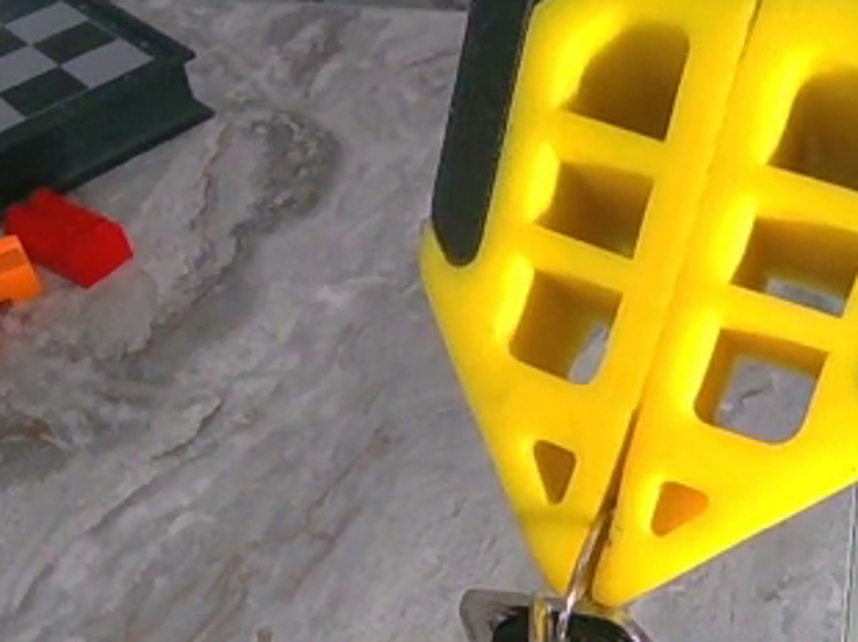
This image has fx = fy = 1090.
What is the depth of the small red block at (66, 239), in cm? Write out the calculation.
Physical span ≈ 3.5 cm
Endpoints: (51, 271), (82, 209)
Apparent span = √((82 - 51)² + (271 - 209)²) = 69 px
Distance from the camera = focal length · physical span / apparent span = 1090 · 3.5 / 69 = 55.3 cm
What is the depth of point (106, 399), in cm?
48.4
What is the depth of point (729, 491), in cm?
10.1
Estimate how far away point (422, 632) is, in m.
0.39
